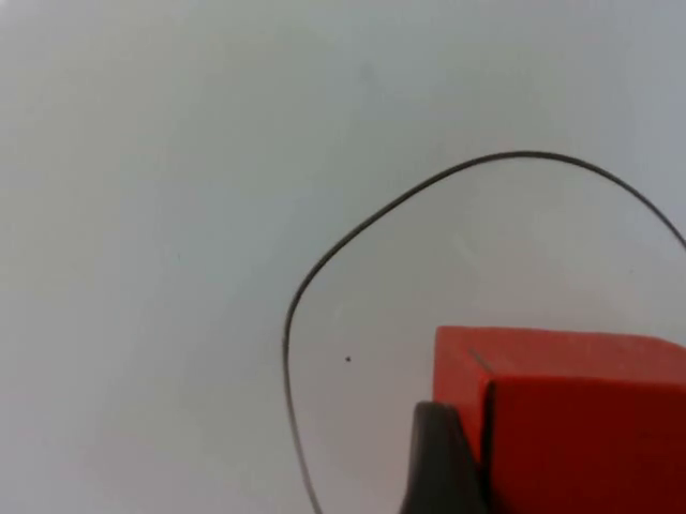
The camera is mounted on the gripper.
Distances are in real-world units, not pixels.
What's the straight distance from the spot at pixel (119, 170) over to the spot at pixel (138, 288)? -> 1.1 inches
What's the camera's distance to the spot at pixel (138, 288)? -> 6.1 inches
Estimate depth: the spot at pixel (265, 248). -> 6.1 inches
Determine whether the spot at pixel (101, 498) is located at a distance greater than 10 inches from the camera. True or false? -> false
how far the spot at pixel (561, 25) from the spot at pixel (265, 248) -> 3.5 inches
